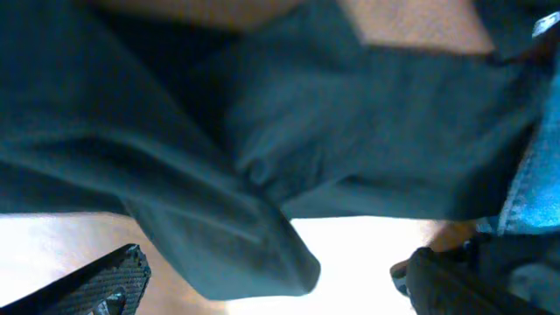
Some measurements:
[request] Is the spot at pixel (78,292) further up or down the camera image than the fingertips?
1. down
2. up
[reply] 1
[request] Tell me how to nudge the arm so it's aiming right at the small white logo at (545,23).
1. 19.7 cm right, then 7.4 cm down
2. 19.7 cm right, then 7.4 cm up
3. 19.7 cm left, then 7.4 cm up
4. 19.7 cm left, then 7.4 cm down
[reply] 2
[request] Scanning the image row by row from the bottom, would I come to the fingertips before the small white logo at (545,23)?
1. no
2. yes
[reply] 2
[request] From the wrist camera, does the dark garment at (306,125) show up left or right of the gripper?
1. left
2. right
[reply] 2
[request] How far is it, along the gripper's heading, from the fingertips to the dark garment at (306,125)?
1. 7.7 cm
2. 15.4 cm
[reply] 2
